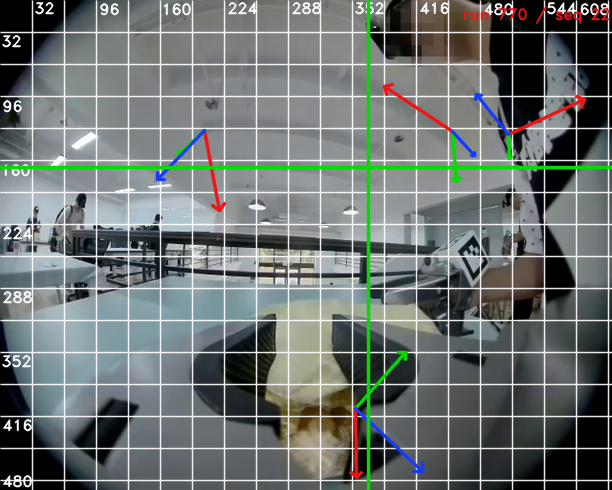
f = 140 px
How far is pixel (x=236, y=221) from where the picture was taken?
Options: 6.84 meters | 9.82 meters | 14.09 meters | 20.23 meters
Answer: 6.84 meters
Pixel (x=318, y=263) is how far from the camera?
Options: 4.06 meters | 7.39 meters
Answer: 7.39 meters
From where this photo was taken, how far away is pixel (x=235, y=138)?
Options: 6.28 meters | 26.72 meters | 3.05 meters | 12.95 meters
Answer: 3.05 meters
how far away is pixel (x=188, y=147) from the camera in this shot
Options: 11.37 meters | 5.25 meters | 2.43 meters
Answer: 2.43 meters
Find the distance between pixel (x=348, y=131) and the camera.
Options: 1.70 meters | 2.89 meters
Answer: 2.89 meters
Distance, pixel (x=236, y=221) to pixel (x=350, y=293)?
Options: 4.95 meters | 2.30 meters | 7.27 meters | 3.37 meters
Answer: 7.27 meters
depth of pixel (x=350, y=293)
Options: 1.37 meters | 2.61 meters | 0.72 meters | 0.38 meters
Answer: 0.72 meters
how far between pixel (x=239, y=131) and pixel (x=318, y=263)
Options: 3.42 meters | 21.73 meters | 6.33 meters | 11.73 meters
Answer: 6.33 meters
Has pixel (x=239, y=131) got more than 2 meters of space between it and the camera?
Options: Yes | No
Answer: Yes
